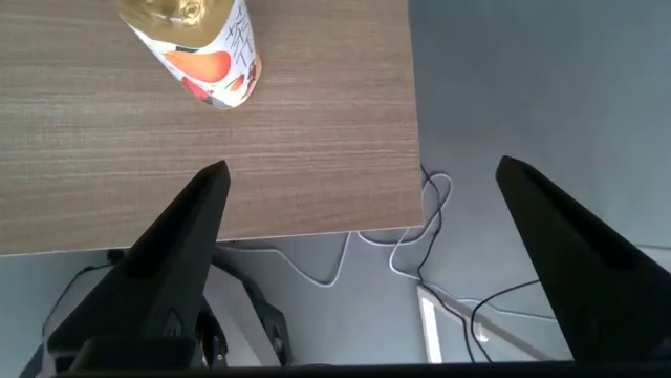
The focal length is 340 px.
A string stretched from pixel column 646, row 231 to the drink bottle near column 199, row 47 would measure 1.647 metres.
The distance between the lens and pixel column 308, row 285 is 1.123 metres.
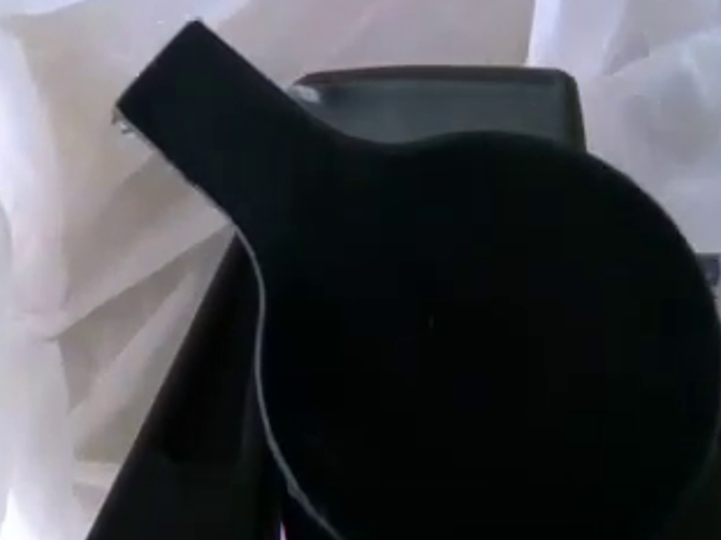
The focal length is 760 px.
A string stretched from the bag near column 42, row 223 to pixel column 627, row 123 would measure 0.169 metres.
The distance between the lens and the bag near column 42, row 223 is 0.211 metres.
